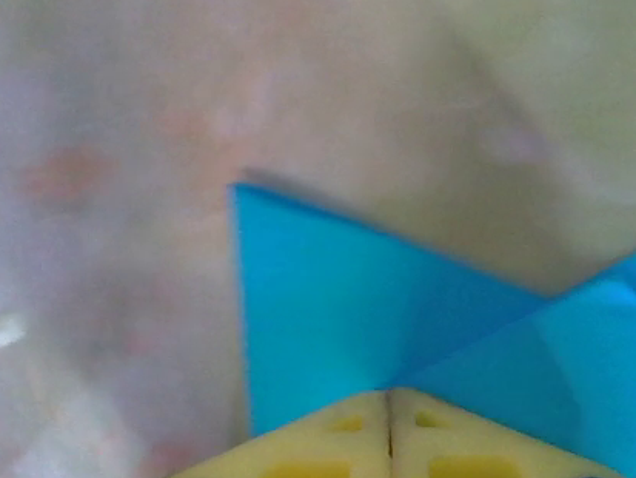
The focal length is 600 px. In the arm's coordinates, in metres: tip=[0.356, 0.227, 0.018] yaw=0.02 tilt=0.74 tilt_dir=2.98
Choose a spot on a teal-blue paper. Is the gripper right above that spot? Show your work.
Teal-blue paper: pixel (609, 369)
Spot straight below the gripper: (411, 403)
Offset right in the image ≈ 0.031 m
Offset up in the image ≈ 0.021 m
Image right, in the arm's axes = (cos(yaw), sin(yaw)) = (cos(0.02), sin(0.02)) = (1.000, 0.020)
Image up, in the arm's axes = (-sin(yaw), cos(yaw)) = (-0.020, 1.000)
Move = offset right × image right + offset up × image up = 0.031 × (1.000, 0.020) + 0.021 × (-0.020, 1.000) = (0.031, 0.022) m
New position = tip + move = (0.356, 0.227) + (0.031, 0.022) = (0.387, 0.249) m
Distance to move = √(0.031² + 0.022²) = 0.038 m
Lined up (within 0.02 m)? 0.038 ≥ 0.02, so no
